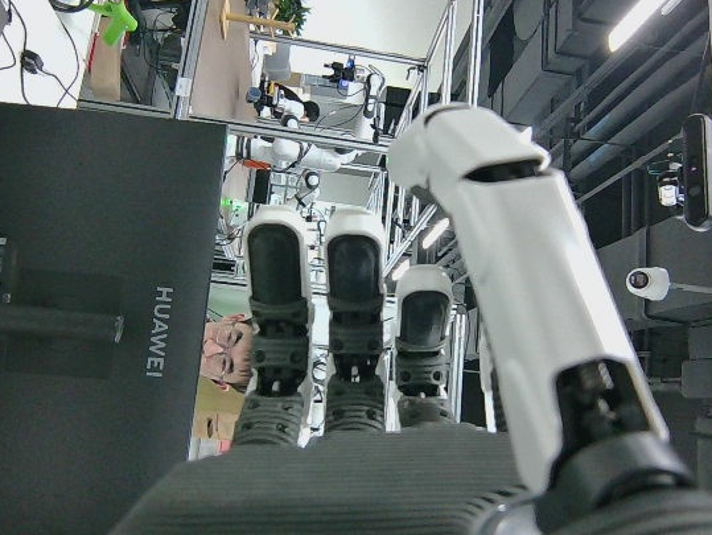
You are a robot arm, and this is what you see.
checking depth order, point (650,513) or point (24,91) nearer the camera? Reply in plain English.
Depth-wise, of point (650,513) and point (24,91), the nearer is point (650,513).

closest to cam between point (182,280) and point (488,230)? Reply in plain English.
Checking point (182,280) against point (488,230), the one with less depth is point (488,230).

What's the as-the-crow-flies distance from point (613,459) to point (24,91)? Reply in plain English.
distance from point (613,459) to point (24,91) is roughly 1245 mm

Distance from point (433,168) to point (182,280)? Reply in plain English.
Between point (182,280) and point (433,168), the distance is 654 mm.

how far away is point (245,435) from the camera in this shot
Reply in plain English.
The camera is separated from point (245,435) by 193 mm.

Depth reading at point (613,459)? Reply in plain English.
The camera sees point (613,459) at a depth of 87 mm.

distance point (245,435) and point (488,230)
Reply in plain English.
Point (245,435) and point (488,230) are 115 mm apart.

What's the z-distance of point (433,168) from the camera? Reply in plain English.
In camera coordinates, point (433,168) has a depth of 137 mm.

